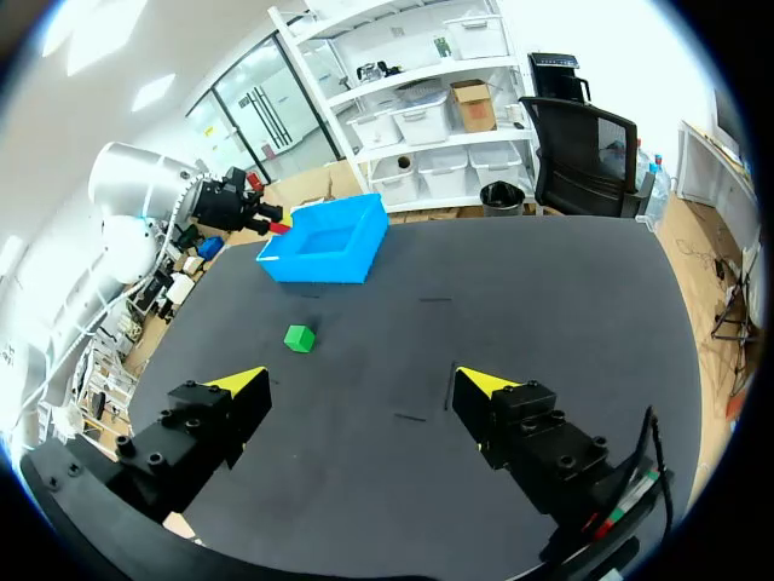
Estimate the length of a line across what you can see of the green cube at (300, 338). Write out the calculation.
True size: about 4.9 cm
Opposite edges: (283, 338), (316, 338)
Apparent size = 316 - 283 = 33 px
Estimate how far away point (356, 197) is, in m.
0.479
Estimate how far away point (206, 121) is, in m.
3.201
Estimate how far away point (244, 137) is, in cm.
338.9
